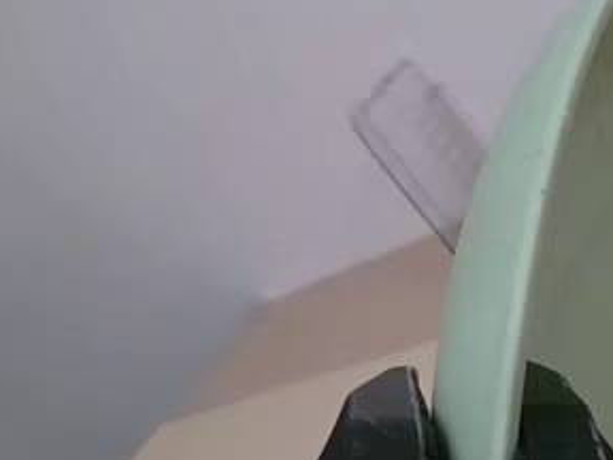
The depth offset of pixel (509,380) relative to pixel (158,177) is -842 millimetres.
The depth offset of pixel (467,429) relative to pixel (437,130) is -635 millimetres.
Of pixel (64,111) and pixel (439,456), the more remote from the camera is pixel (64,111).
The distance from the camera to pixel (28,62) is 897 millimetres.
